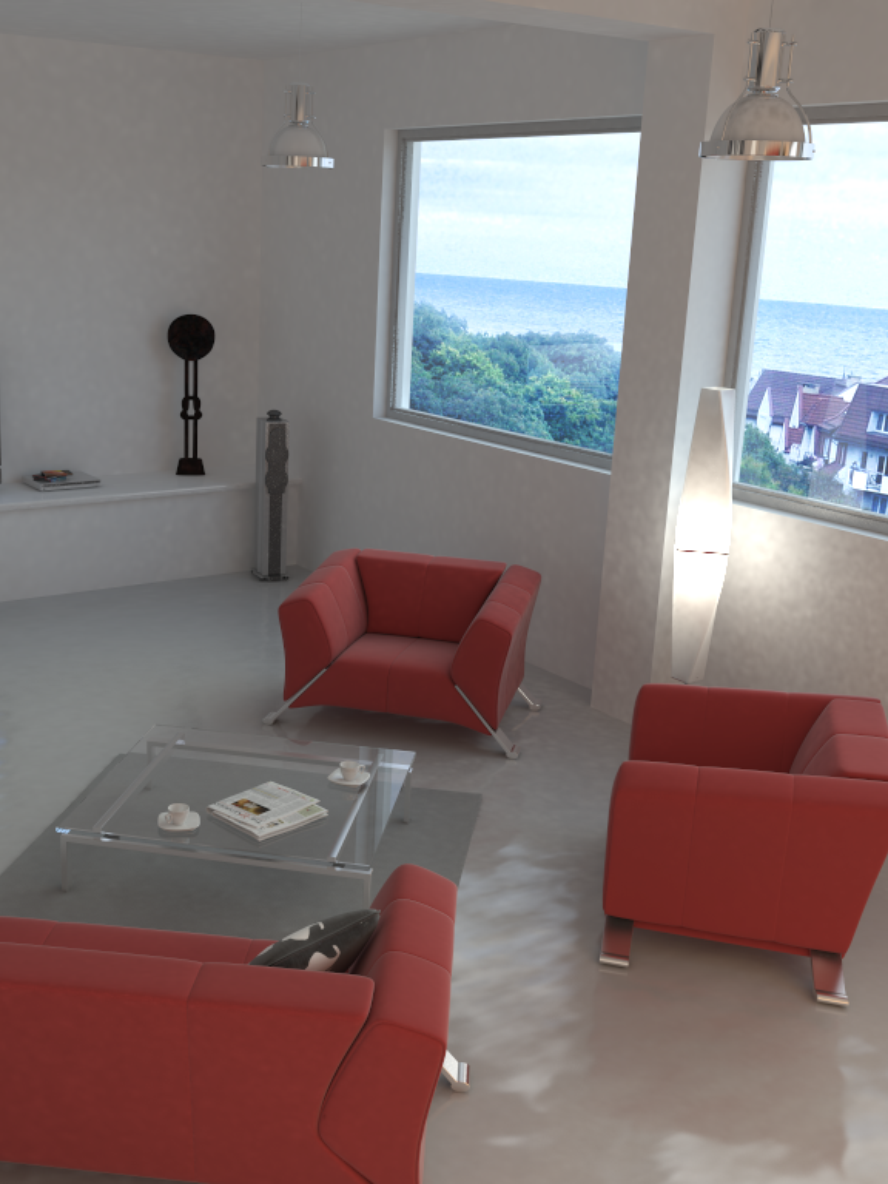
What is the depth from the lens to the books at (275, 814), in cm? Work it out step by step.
Edge pixels: (208, 806), (327, 812)
Physical size across the line of sight ≈ 45.0 cm
Apparent size = √((327 − 208)² + (812 − 806)²) = 119 px
Focal length ≈ 1370 px
Depth = focal length × physical size ÷ apparent size = 1370 × 45.0 ÷ 119 = 518.1 cm
